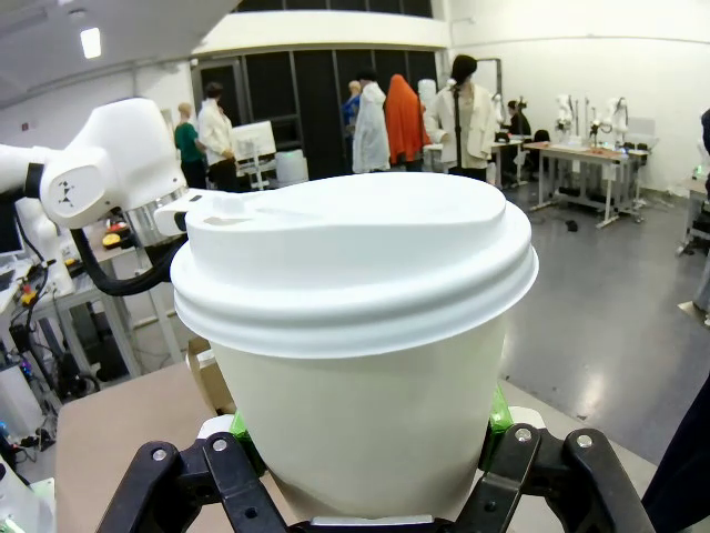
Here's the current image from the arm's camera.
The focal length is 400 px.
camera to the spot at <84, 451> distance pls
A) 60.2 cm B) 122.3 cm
A) 60.2 cm
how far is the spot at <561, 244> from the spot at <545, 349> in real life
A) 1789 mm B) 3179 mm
A) 1789 mm
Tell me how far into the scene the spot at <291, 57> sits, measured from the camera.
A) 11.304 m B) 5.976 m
B) 5.976 m
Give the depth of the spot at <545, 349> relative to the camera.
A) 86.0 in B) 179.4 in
A) 86.0 in
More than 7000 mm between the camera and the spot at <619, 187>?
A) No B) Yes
A) No
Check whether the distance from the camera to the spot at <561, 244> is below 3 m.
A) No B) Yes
A) No
